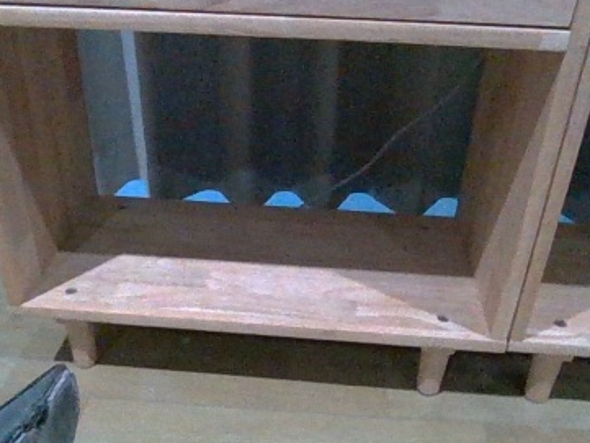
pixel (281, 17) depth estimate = 22.2in
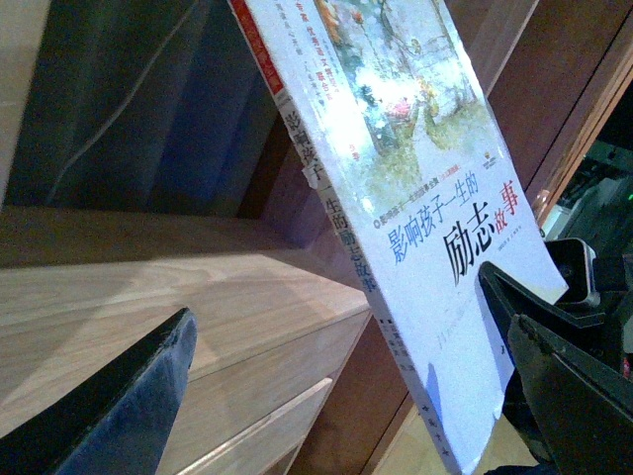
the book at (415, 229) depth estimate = 6.6in
